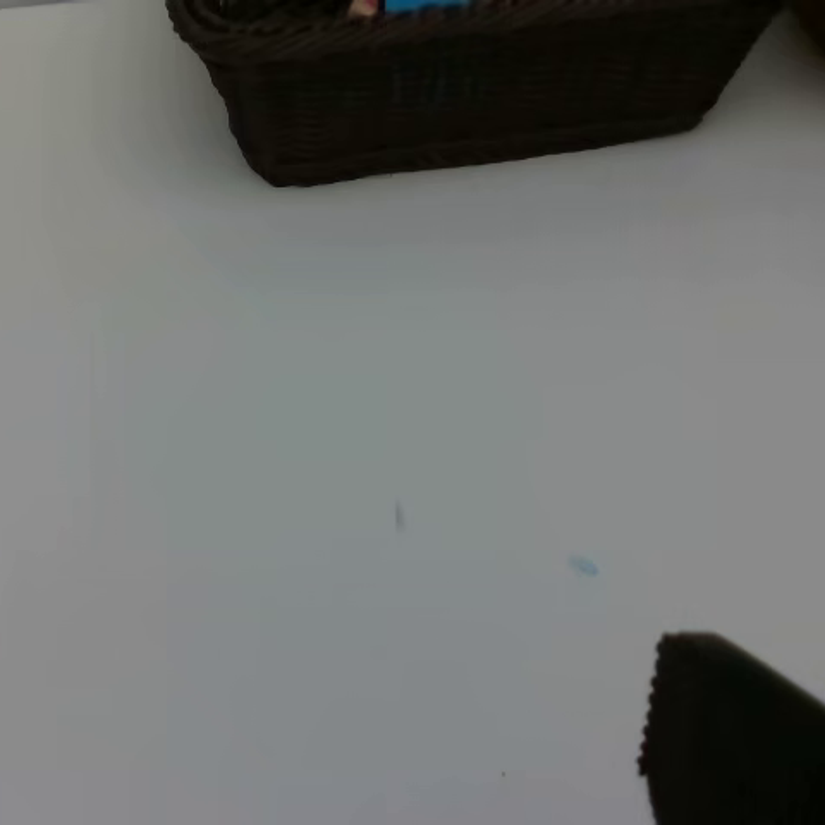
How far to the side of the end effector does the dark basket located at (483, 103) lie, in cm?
right by 9 cm
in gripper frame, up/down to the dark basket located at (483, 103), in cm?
up by 2 cm
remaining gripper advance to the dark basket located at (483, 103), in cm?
~38 cm
